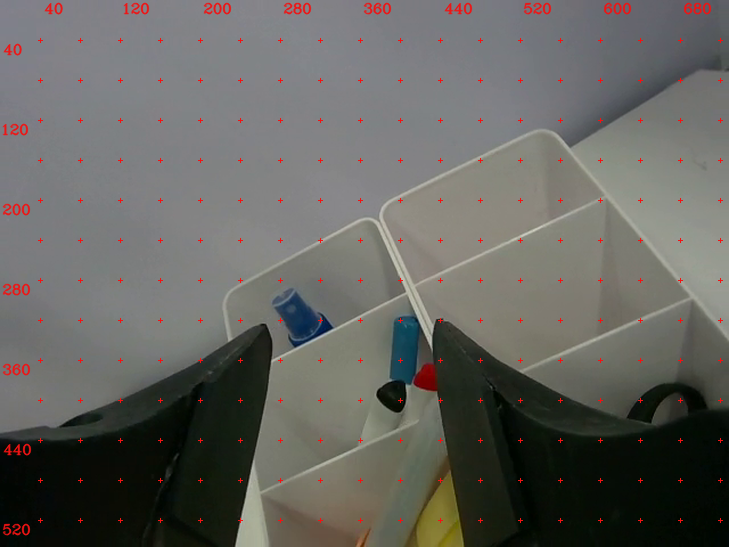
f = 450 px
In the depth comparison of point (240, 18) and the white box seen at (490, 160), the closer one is the white box seen at (490, 160).
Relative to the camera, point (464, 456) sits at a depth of 0.11 m.
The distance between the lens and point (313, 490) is 0.19 m.
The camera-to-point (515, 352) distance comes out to 0.23 m.
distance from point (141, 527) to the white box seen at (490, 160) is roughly 0.21 m
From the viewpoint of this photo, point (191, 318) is 0.45 m away.
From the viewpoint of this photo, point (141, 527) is 0.07 m away.
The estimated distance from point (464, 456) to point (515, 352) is 0.14 m.
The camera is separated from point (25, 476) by 0.05 m.
